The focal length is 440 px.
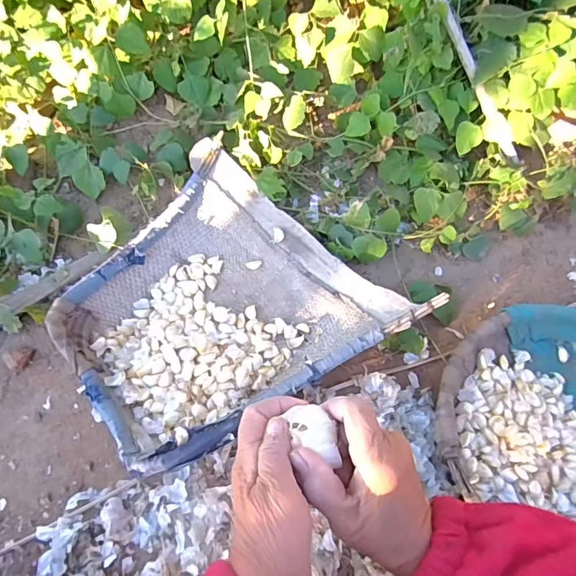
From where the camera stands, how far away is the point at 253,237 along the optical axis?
0.956 meters

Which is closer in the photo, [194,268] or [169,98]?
[194,268]

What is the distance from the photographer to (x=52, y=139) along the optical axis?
1026mm

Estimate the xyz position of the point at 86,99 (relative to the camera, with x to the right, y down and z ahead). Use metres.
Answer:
(-0.488, -0.457, 1.077)

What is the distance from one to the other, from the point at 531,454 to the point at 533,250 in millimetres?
456

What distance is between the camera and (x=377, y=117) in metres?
0.963

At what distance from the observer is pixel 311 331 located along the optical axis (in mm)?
861

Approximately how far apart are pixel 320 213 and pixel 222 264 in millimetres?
247

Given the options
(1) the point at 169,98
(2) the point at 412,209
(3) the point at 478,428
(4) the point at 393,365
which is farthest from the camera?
(1) the point at 169,98

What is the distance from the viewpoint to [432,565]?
0.280 meters

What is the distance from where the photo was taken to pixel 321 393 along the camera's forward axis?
2.649 ft

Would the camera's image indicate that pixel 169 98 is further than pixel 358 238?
Yes

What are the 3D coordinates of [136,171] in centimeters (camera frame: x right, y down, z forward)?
(-33.9, -26.2, 99.4)

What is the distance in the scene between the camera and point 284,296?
2.964 feet

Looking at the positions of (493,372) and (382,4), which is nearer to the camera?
(493,372)

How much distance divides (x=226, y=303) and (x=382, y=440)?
0.642 metres

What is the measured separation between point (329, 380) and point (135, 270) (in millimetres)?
443

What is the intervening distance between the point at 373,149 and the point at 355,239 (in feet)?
0.810

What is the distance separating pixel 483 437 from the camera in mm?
729

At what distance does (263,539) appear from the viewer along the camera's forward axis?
26.1 cm

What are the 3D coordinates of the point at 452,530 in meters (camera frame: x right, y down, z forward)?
(0.107, 0.157, 0.288)

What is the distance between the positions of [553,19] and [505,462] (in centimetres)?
86.7

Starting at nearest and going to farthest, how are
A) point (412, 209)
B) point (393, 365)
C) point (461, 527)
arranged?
point (461, 527), point (393, 365), point (412, 209)
